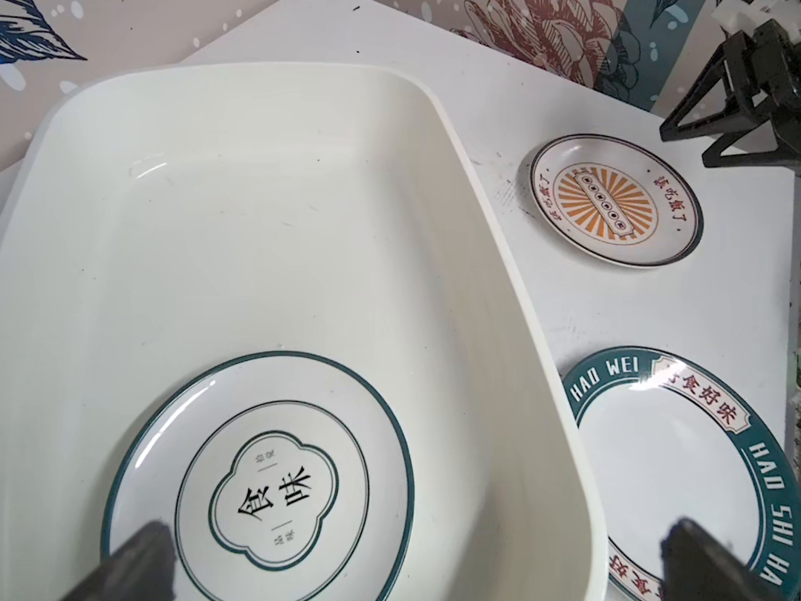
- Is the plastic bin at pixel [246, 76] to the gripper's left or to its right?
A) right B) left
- B
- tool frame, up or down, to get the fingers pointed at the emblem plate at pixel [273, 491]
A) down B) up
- A
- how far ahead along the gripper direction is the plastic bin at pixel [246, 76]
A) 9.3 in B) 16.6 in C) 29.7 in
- B
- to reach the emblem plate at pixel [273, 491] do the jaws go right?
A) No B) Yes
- A
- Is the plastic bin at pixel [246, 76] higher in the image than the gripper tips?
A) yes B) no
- A
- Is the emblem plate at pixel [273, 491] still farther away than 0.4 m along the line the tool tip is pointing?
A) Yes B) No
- B
